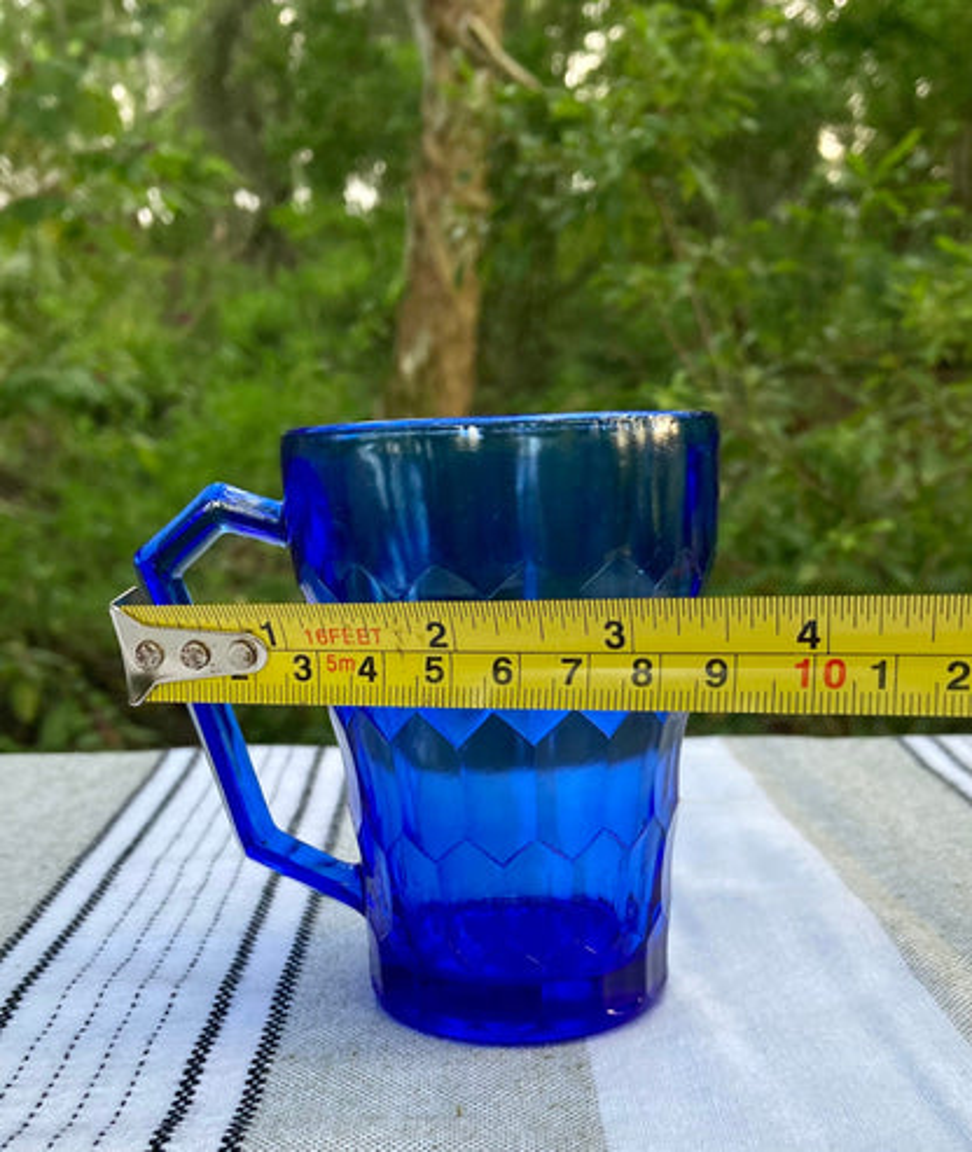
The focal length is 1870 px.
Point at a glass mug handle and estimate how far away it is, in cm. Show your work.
Position in the image: (220, 718)
Endpoints: (192, 503), (318, 891)
Size in pixels = √((318 - 192)² + (891 - 503)²) = 408 px
True size ≈ 6.6 cm
Depth = focal length · true size / size in pixels = 1870 · 6.6 / 408 = 30.2 cm
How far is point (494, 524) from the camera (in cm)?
27.4
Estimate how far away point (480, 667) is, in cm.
27.4
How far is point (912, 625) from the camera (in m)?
0.272
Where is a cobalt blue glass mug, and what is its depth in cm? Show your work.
Position in the image: (482, 790)
Endpoints: (459, 421), (515, 1043)
Size in pixels = √((515 - 459)² + (1043 - 421)²) = 625 px
True size ≈ 9.6 cm
Depth = focal length · true size / size in pixels = 1870 · 9.6 / 625 = 28.7 cm
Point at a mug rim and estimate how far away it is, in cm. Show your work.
Position in the image: (503, 424)
Endpoints: (283, 433), (713, 414)
Size in pixels = √((713 - 283)² + (433 - 414)²) = 430 px
True size ≈ 6.2 cm
Depth = focal length · true size / size in pixels = 1870 · 6.2 / 430 = 27.0 cm
